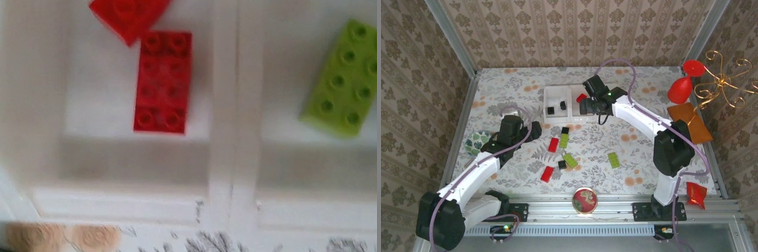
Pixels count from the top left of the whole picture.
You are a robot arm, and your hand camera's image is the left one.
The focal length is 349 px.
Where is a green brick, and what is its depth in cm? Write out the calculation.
Position in the image: (349, 76)
Edges: (327, 130), (372, 27)
Apparent size = √((372 − 327)² + (130 − 27)²) = 112 px
Real size ≈ 6.5 cm
Distance from the camera = focal length × real size ÷ apparent size = 349 × 6.5 ÷ 112 = 20.3 cm
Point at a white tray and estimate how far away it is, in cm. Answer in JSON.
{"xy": [141, 201], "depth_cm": 18.4}
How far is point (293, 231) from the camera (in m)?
0.186
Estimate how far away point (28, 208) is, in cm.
19.0
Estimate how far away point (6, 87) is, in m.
0.169
